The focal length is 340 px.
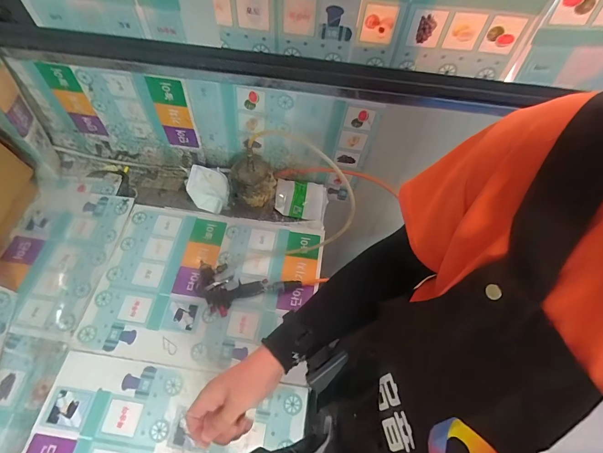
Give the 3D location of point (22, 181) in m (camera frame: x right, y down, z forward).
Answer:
(-0.713, -0.114, 0.861)

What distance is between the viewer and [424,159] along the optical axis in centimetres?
93.3

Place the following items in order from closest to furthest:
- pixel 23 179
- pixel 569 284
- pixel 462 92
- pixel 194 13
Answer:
pixel 569 284 < pixel 194 13 < pixel 462 92 < pixel 23 179

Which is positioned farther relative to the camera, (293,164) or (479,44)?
(293,164)

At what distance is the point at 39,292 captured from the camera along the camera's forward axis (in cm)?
82.5

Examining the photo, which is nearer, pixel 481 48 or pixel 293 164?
pixel 481 48

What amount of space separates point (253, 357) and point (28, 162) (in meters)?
0.892

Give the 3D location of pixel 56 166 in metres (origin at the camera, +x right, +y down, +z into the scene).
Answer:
(-0.707, -0.172, 0.974)

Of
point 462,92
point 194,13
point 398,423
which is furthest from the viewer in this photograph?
point 462,92

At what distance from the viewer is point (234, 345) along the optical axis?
2.552 ft

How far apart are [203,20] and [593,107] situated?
2.162ft

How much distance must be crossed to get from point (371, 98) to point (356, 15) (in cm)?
19.2

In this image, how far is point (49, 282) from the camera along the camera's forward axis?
842 mm

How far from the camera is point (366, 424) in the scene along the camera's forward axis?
0.443m

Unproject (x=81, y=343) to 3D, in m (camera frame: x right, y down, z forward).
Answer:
(-0.493, 0.263, 0.757)

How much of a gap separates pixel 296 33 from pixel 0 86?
703 millimetres

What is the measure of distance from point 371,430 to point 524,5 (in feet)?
2.595

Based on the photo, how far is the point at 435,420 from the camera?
31.8 cm

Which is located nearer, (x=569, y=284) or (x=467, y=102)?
(x=569, y=284)

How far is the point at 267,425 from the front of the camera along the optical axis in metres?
0.699

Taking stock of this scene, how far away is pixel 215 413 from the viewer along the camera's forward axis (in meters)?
0.449

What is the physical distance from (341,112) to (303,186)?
269 mm

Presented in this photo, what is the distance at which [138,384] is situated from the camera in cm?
72.8
